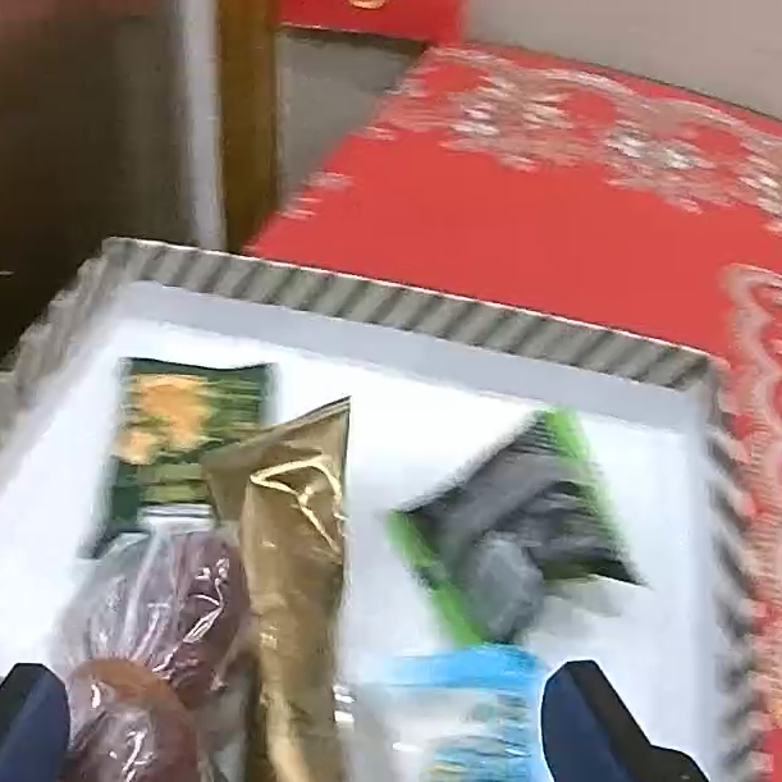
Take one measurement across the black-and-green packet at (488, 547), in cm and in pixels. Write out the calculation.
True span: about 5.7 cm
Opposite edges: (422, 582), (600, 491)
Span in the image = sqrt((600 - 422)^2 + (582 - 491)^2) = 200 px
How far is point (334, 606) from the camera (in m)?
0.185
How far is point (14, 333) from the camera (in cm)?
54.5
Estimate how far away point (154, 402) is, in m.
0.258
